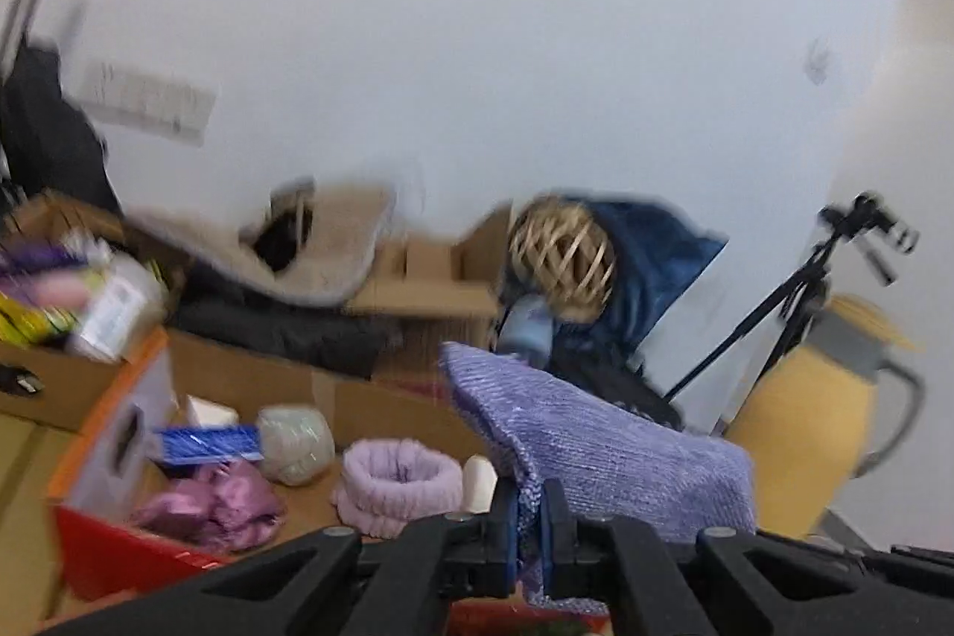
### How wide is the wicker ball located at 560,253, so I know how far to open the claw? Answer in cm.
21.0 cm

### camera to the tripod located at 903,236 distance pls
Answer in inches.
40.1 in

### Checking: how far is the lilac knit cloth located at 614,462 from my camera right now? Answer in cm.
16.3 cm

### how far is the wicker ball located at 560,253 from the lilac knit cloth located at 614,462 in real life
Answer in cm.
77.6 cm

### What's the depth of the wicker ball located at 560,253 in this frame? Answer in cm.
91.2 cm

